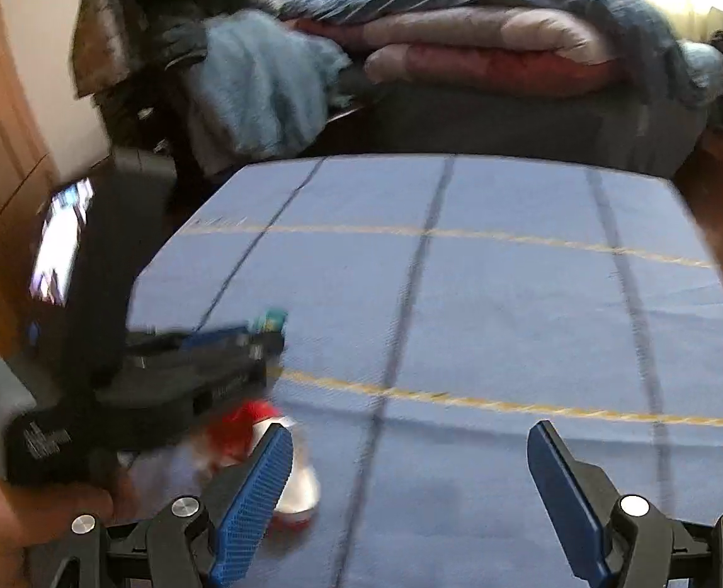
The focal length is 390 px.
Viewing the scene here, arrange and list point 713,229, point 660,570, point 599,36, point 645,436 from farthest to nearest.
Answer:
point 713,229, point 599,36, point 645,436, point 660,570

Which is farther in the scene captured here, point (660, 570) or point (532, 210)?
point (532, 210)

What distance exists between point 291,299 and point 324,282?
0.095 ft

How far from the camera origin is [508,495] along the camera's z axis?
0.16m

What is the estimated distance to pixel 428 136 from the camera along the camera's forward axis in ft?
2.62

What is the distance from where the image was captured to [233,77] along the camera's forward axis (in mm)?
629

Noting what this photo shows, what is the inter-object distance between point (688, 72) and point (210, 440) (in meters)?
1.16

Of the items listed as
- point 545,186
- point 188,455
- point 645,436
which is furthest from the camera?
point 545,186

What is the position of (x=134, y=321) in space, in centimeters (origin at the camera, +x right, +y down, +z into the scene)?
(-22.3, 2.2, 32.9)

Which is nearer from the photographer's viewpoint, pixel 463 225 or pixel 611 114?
pixel 463 225

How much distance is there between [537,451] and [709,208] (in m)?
1.67

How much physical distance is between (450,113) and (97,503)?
80.3 cm

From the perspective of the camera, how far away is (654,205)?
30.9 centimetres

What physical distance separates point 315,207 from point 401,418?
0.847 ft

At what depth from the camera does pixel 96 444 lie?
0.328ft

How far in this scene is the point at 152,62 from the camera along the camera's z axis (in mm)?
556

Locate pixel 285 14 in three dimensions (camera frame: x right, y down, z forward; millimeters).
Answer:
(-288, -953, 1050)

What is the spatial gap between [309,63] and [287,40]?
0.08 metres

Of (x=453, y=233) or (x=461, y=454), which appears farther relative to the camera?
(x=453, y=233)

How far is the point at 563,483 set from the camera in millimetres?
75

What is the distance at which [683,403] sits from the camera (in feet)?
0.55

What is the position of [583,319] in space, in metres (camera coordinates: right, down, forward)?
(0.149, 0.015, 0.229)

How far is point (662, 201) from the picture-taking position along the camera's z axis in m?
0.31
